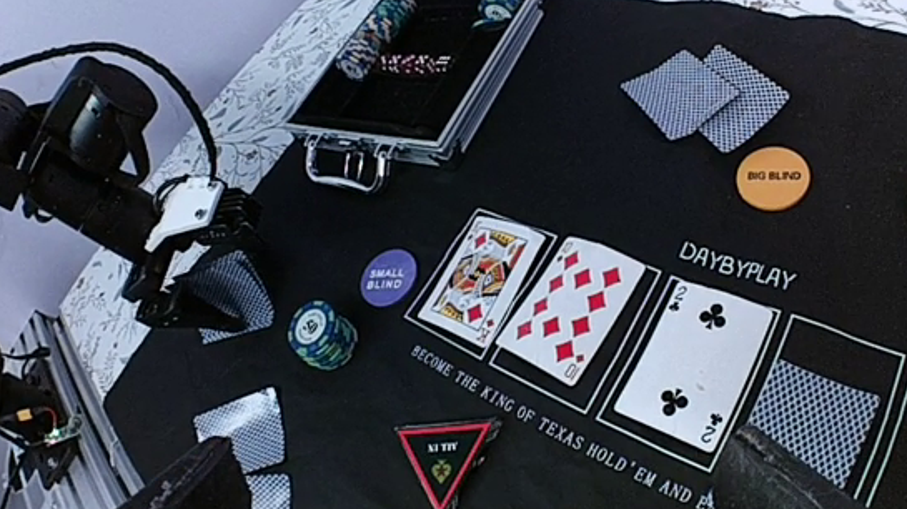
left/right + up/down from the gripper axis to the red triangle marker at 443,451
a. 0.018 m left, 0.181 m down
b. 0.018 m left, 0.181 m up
a
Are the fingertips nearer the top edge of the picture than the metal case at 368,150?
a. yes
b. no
b
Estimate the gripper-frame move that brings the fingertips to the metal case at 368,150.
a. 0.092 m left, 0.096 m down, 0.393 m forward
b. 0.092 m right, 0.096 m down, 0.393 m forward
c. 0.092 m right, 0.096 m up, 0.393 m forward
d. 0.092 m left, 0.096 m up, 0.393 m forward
a
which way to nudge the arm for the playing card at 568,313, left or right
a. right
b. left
a
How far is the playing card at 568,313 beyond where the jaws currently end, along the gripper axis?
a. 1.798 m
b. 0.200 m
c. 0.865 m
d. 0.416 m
b
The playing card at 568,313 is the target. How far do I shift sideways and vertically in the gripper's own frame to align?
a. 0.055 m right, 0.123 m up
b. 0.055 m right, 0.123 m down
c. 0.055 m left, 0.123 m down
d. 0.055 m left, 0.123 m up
b
